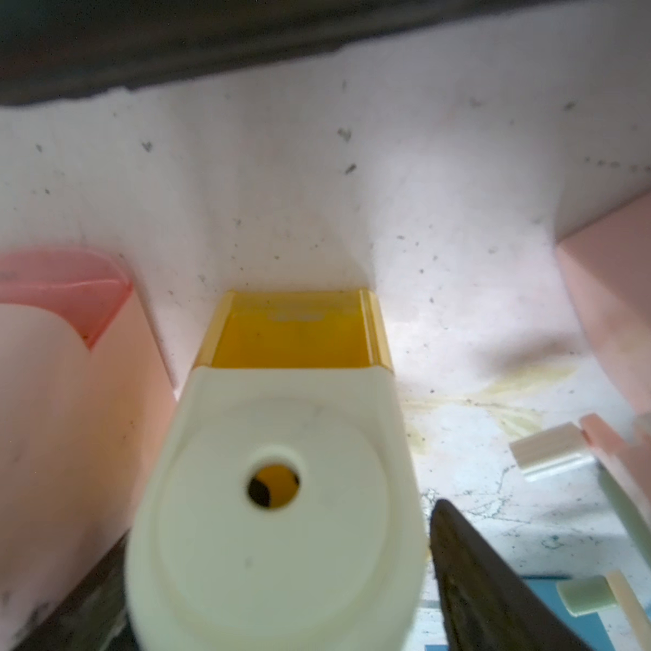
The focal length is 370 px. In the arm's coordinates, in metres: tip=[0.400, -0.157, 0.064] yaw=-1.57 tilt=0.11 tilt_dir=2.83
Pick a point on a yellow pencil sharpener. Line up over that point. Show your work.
Yellow pencil sharpener: at (276, 495)
Going straight down, the gripper lands at: (305, 390)
Gap right in the image: about -0.004 m
Gap up in the image: about 0.035 m, ignoring height (the point only appears below the landing spot because of the viewpoint)
Image right, in the arm's axes = (cos(yaw), sin(yaw)) = (cos(-1.57), sin(-1.57)) = (0.001, -1.000)
Image up, in the arm's axes = (-sin(yaw), cos(yaw)) = (1.000, 0.001)
Move = gap right * image right + gap up * image up = -0.004 * (0.001, -1.000) + 0.035 * (1.000, 0.001) = (0.035, 0.004) m
Goal = tip + move = (0.400, -0.157) + (0.035, 0.004) = (0.435, -0.153) m
Distance to move = sqrt(0.035^2 + 0.004^2) = 0.035 m
Lined up already (within 0.02 m)? 0.035 >= 0.02, so no
